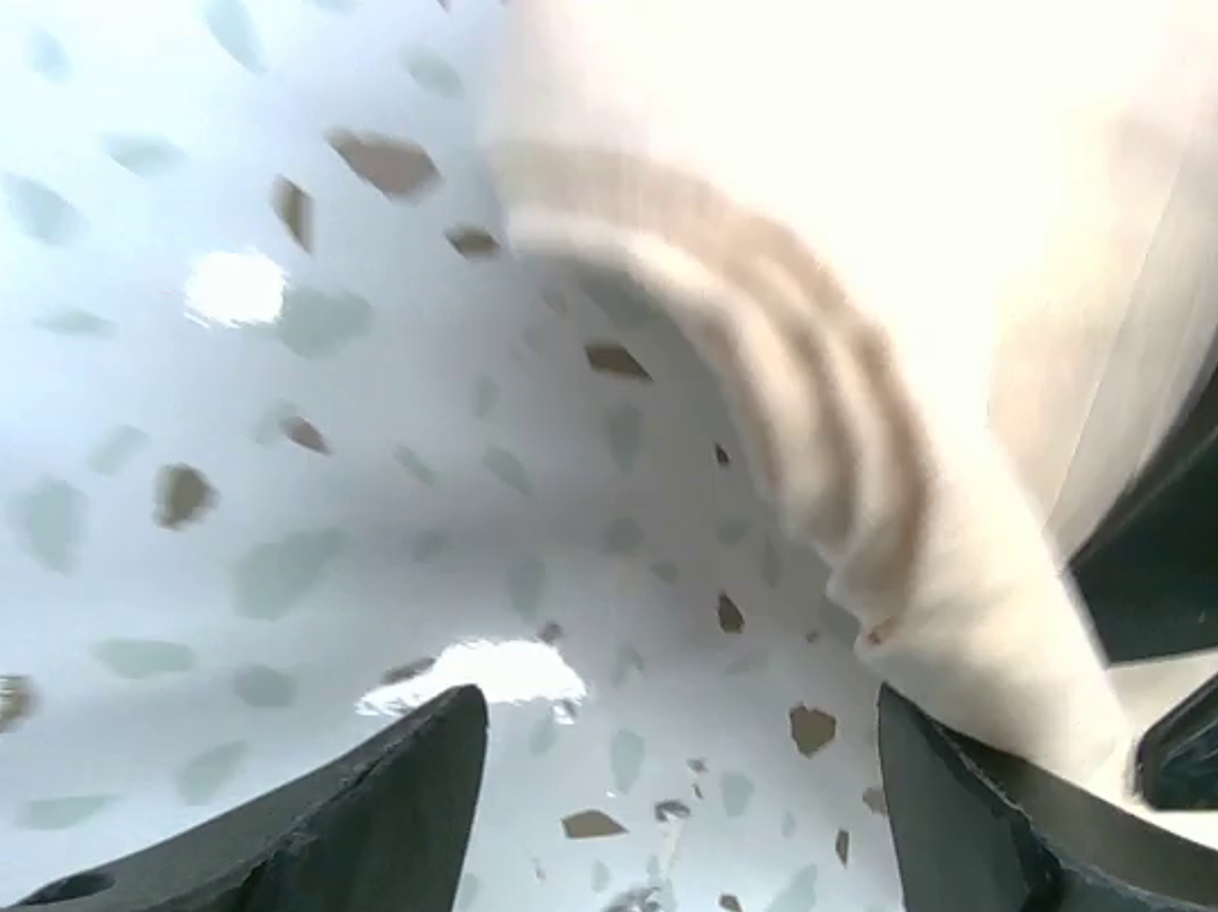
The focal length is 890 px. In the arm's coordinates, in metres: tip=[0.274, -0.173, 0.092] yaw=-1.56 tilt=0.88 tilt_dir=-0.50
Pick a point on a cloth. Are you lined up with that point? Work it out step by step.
Cloth: at (992, 340)
Where the gripper would land if lowered straight down: (533, 622)
Gap right in the picture ≈ 0.087 m
Gap up in the picture ≈ 0.067 m
Picture right, in the arm's axes = (cos(yaw), sin(yaw)) = (cos(-1.56), sin(-1.56)) = (0.011, -1.000)
Picture up, in the arm's axes = (-sin(yaw), cos(yaw)) = (1.000, 0.011)
Move = gap right × picture right + gap up × picture up = 0.087 × (0.011, -1.000) + 0.067 × (1.000, 0.011) = (0.068, -0.086) m
New position = tip + move = (0.274, -0.173) + (0.068, -0.086) = (0.342, -0.259) m
Distance to move = √(0.068² + (-0.086)²) = 0.110 m
Lined up (within 0.02 m)? 0.110 ≥ 0.02, so no
